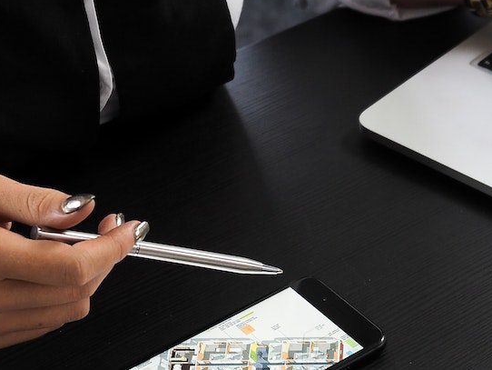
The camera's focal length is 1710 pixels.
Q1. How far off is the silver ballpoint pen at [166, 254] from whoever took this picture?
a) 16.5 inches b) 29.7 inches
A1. b) 29.7 inches

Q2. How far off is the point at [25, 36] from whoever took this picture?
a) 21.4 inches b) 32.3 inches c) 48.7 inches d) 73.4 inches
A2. b) 32.3 inches

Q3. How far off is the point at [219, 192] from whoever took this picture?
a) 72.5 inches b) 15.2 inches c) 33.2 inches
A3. c) 33.2 inches

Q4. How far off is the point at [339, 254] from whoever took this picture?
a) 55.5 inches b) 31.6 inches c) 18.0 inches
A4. b) 31.6 inches

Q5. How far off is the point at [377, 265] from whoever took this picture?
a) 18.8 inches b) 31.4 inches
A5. b) 31.4 inches

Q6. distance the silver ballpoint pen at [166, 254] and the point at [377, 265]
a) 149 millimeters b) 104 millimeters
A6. b) 104 millimeters

